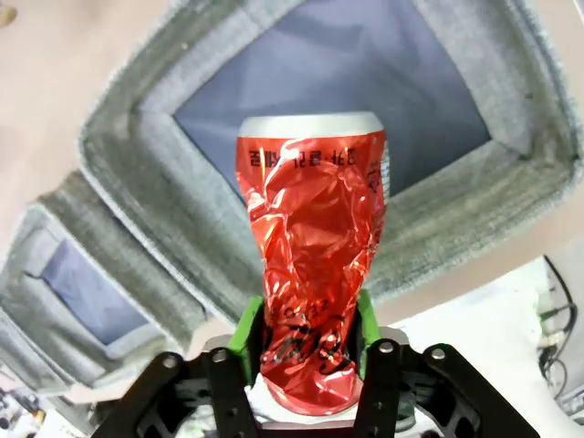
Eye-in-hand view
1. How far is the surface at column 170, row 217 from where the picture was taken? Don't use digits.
Two hundred fifty-five millimetres.
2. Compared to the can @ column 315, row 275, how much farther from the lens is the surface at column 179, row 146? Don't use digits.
One hundred fifty-three millimetres.
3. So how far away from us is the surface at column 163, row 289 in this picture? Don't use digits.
Three hundred twelve millimetres.
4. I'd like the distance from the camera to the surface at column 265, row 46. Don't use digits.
Two hundred twenty millimetres.
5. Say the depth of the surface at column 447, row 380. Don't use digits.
Eighty-four millimetres.
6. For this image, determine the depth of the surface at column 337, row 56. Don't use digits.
Two hundred sixteen millimetres.
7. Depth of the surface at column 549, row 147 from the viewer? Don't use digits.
One hundred eighty-six millimetres.
